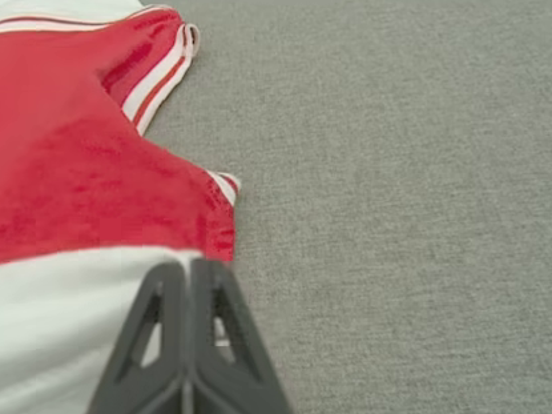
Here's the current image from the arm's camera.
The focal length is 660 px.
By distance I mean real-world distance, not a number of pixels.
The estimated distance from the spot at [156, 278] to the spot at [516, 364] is 15 cm.
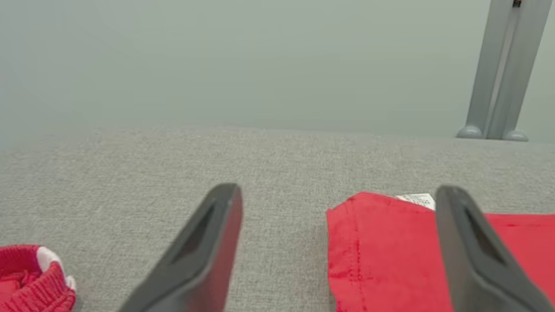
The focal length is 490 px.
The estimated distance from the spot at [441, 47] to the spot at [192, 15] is 36 cm.
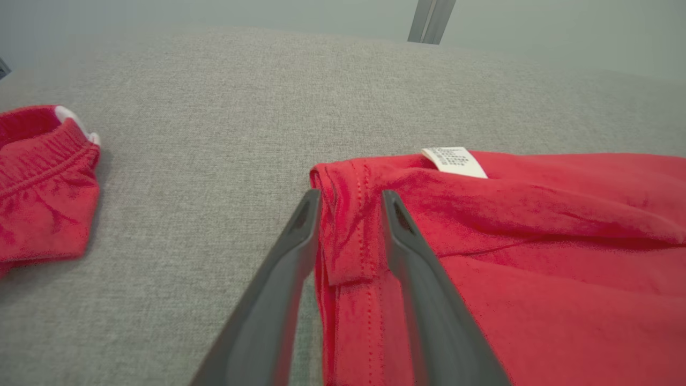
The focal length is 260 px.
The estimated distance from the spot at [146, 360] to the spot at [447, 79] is 29 cm.
